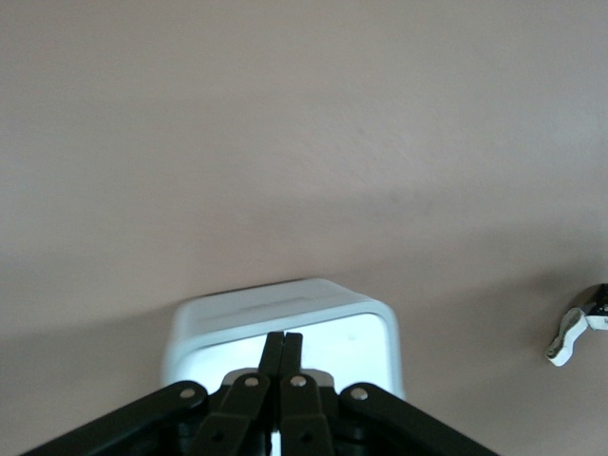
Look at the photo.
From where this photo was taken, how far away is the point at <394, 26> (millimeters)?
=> around 362 millimeters
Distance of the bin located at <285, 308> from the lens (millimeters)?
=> around 252 millimeters
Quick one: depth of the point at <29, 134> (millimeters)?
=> around 276 millimeters
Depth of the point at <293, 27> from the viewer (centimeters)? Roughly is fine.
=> around 33 centimeters
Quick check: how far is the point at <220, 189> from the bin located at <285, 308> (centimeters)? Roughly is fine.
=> around 13 centimeters
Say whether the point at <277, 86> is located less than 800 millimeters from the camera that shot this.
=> yes
